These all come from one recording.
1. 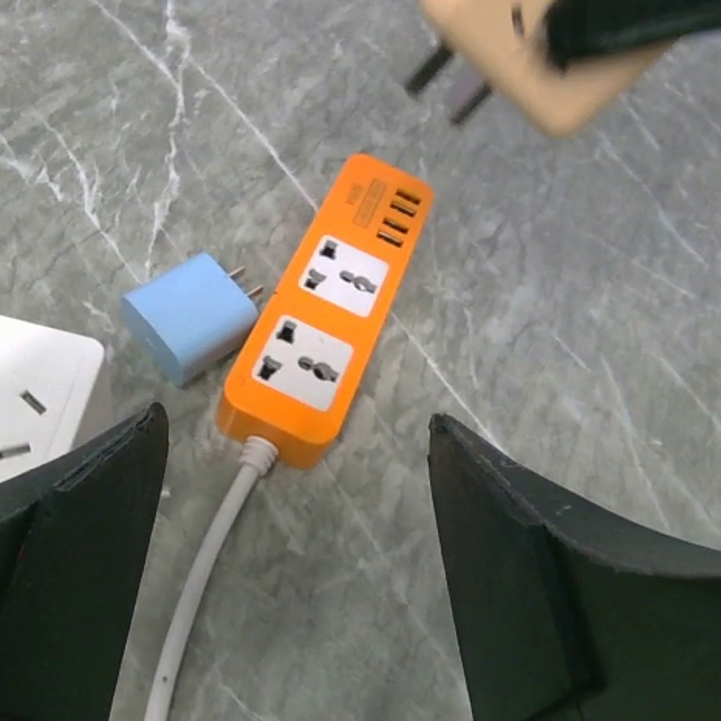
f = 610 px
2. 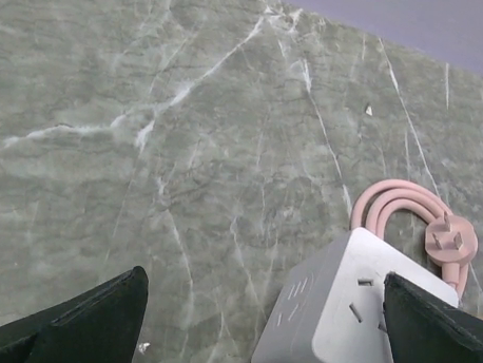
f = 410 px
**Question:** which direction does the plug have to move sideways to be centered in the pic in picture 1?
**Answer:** Right.

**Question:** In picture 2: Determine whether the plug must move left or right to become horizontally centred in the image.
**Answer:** Left.

